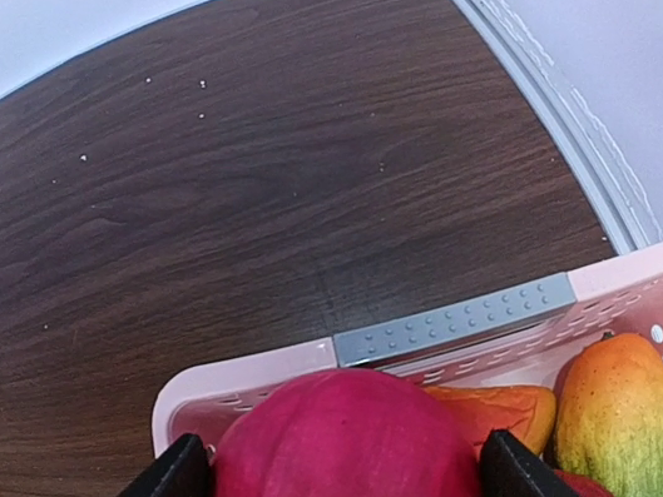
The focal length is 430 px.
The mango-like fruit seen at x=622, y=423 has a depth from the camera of 12.3cm.
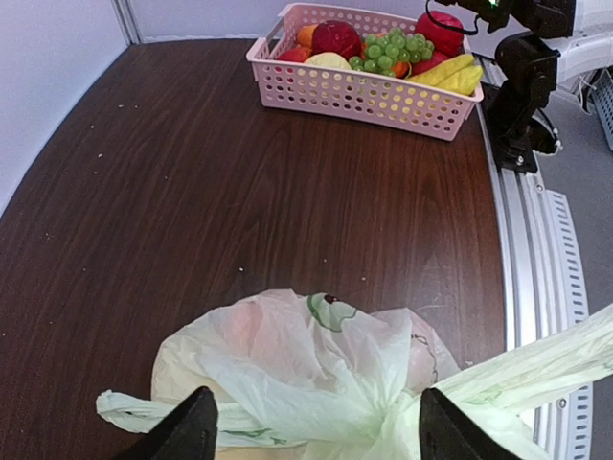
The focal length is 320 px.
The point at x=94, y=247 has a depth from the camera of 31.8cm.
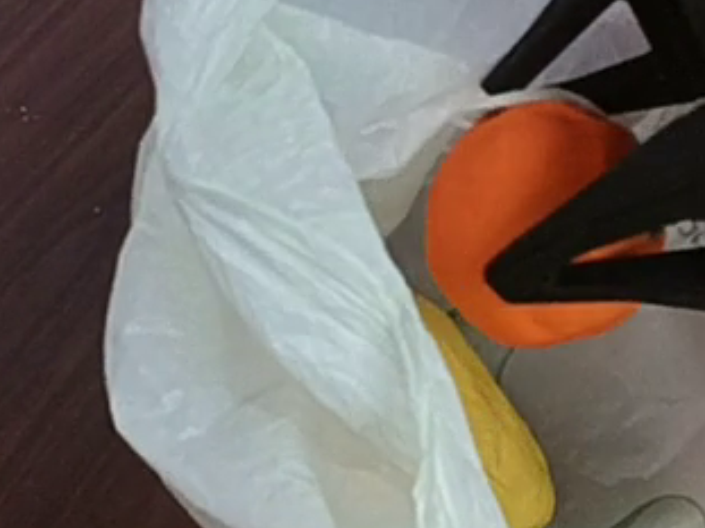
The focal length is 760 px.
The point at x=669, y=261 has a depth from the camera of 18.7cm.
